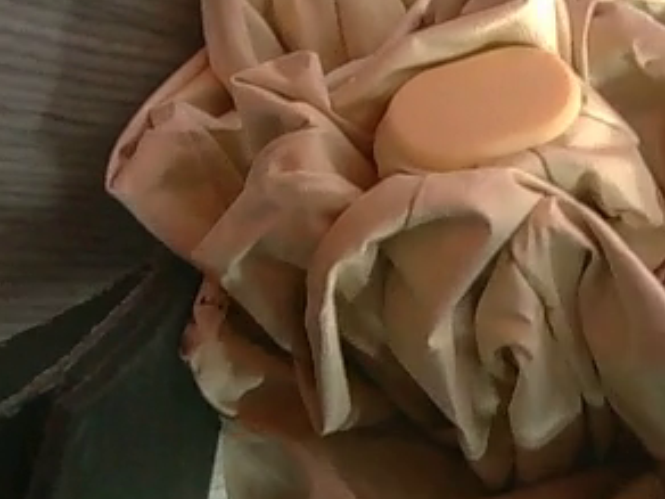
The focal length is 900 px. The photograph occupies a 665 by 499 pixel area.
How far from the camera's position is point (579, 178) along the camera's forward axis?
0.109 meters

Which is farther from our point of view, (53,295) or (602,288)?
(53,295)

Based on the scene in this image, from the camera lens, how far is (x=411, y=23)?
129 mm

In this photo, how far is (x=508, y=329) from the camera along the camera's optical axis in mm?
103

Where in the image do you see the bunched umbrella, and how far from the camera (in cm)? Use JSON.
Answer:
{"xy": [488, 304], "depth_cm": 10.5}

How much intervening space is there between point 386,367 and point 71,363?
0.038m

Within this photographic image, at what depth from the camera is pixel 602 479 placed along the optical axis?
113 millimetres

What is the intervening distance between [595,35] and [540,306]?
0.047 m

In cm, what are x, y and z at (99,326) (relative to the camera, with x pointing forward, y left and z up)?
(10.6, 2.6, -0.8)

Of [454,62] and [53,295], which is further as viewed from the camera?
[53,295]

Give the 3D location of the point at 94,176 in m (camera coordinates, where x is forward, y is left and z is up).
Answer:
(0.139, 0.035, 0.011)

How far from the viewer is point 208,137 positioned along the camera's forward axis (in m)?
0.125

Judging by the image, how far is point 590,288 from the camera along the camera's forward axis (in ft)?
0.345

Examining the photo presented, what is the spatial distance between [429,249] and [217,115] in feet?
0.133

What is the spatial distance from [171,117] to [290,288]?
0.094 feet

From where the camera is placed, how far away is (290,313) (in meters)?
0.118

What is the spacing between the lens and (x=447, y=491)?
11.7 cm
